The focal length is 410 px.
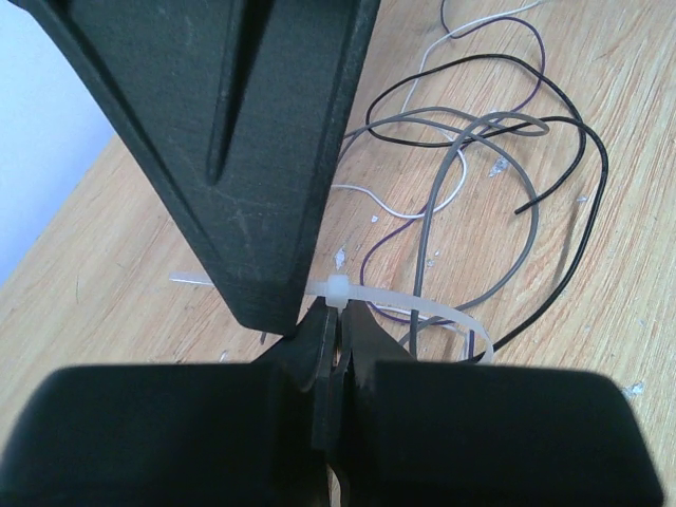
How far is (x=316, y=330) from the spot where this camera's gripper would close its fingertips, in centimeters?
4.8

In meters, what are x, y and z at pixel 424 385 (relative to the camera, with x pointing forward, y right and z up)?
(0.033, 0.007, -0.011)

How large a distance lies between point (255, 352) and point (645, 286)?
0.720 feet

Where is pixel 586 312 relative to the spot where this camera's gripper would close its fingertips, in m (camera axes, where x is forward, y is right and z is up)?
(0.042, 0.123, -0.009)

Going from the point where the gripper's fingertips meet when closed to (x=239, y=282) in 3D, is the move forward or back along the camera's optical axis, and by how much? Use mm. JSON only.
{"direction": "back", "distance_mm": 59}

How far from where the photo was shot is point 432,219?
0.258 meters

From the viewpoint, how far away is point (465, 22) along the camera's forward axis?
0.334 m

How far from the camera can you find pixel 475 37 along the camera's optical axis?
1.046 ft

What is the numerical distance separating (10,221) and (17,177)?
0.058 meters

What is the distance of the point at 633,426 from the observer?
3.2cm

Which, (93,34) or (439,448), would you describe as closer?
(439,448)

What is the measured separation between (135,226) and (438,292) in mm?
330

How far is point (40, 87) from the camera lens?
530mm

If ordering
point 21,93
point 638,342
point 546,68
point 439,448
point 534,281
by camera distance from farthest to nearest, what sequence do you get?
point 21,93 → point 546,68 → point 534,281 → point 638,342 → point 439,448

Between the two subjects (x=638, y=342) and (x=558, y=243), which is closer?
(x=638, y=342)

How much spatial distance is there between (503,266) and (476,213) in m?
0.039

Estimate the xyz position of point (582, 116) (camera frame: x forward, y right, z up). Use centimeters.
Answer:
(24.2, 14.5, 8.2)

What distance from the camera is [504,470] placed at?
29 mm

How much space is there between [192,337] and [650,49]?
35.2 cm

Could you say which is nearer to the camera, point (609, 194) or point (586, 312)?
point (586, 312)

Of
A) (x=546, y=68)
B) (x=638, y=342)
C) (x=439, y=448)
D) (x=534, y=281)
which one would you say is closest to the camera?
(x=439, y=448)

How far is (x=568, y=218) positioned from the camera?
0.218 m

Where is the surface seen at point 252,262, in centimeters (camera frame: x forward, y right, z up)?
(8.9, -1.8, -0.2)

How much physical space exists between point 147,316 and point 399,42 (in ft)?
1.051

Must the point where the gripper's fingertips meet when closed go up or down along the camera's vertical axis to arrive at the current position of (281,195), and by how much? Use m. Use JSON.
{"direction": "up", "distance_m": 0.030}

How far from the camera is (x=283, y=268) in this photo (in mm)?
90

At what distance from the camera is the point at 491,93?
0.285 metres
